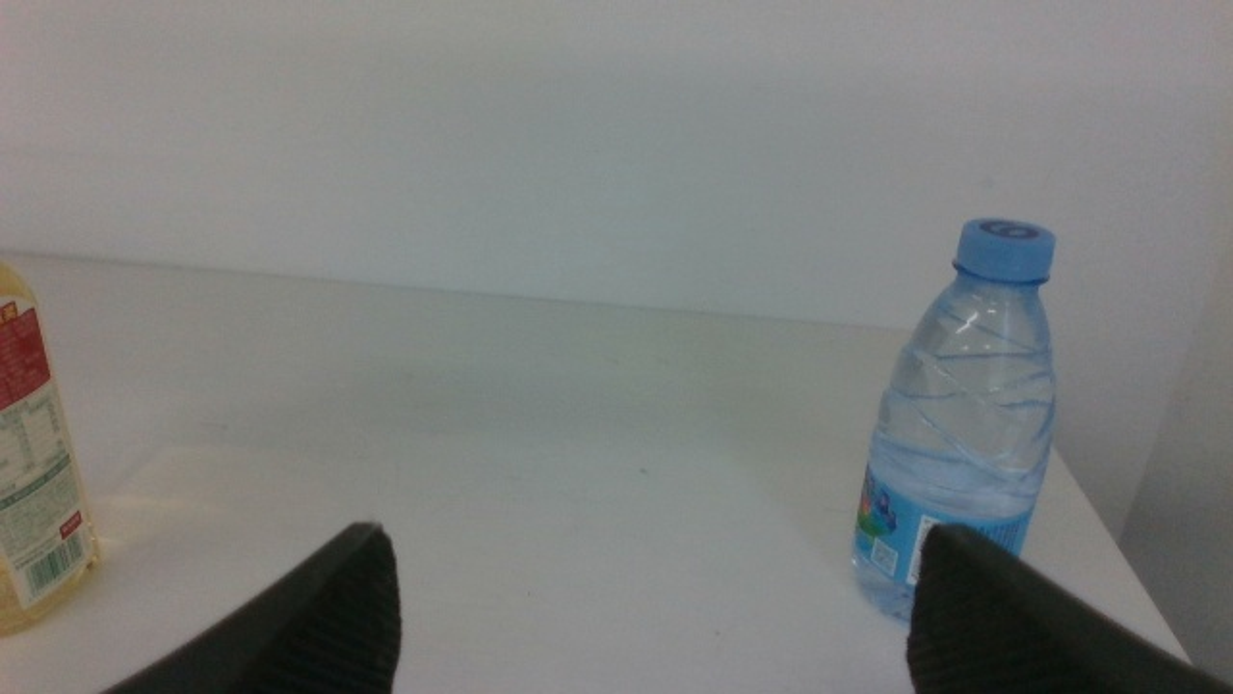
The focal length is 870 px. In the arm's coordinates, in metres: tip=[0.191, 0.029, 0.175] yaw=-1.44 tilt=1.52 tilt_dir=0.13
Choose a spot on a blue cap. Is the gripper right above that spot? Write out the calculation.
Blue cap: pixel (1004, 253)
Going straight down, the gripper lands: below the image
Gap right in the image ≈ 0.124 m
Gap up in the image ≈ 0.186 m
Image right, in the arm's axes = (cos(yaw), sin(yaw)) = (cos(-1.44), sin(-1.44)) = (0.130, -0.991)
Image up, in the arm's axes = (-sin(yaw), cos(yaw)) = (0.991, 0.130)
Move = gap right · image right + gap up · image up = 0.124 · (0.130, -0.991) + 0.186 · (0.991, 0.130) = (0.200, -0.099) m
New position = tip + move = (0.191, 0.029) + (0.200, -0.099) = (0.391, -0.070) m
Distance to move = √(0.200² + (-0.099)²) = 0.223 m
Lined up (within 0.02 m)? 0.223 ≥ 0.02, so no
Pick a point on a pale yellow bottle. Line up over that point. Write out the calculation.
Pale yellow bottle: pixel (49, 542)
Going straight down, the gripper lands: below the image
Gap right in the image ≈ -0.216 m
Gap up in the image ≈ 0.181 m
Image right, in the arm's axes = (cos(yaw), sin(yaw)) = (cos(-1.44), sin(-1.44)) = (0.130, -0.991)
Image up, in the arm's axes = (-sin(yaw), cos(yaw)) = (0.991, 0.130)
Move = gap right · image right + gap up · image up = -0.216 · (0.130, -0.991) + 0.181 · (0.991, 0.130) = (0.151, 0.238) m
New position = tip + move = (0.191, 0.029) + (0.151, 0.238) = (0.342, 0.267) m
Distance to move = √(0.151² + 0.238²) = 0.282 m
Lined up before the move (within 0.02 m)? 0.282 ≥ 0.02, so no
